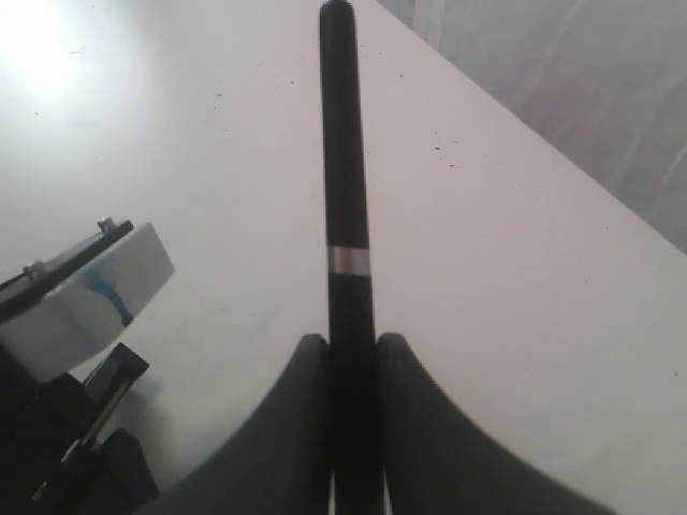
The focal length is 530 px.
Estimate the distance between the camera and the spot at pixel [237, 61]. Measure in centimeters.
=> 47.2 cm
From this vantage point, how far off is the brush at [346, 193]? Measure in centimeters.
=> 11.5 cm
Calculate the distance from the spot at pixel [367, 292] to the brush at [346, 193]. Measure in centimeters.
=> 2.2 cm
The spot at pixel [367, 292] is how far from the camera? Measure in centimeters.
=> 11.0 cm
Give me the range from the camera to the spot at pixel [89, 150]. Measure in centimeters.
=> 39.3 cm
